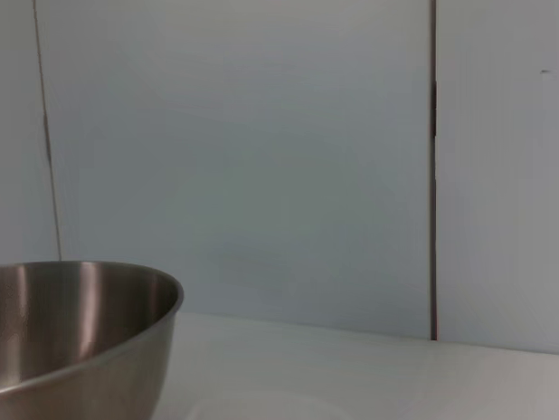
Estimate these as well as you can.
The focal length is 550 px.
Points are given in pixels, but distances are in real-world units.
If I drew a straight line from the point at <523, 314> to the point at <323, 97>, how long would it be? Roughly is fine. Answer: 229 mm
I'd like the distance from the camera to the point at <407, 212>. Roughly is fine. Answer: 436 mm
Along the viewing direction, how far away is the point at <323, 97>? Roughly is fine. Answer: 448 mm
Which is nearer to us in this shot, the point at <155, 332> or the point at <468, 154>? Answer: The point at <155, 332>
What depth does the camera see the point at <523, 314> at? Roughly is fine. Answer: 415 mm
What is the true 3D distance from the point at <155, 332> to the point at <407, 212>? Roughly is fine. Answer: 260 mm
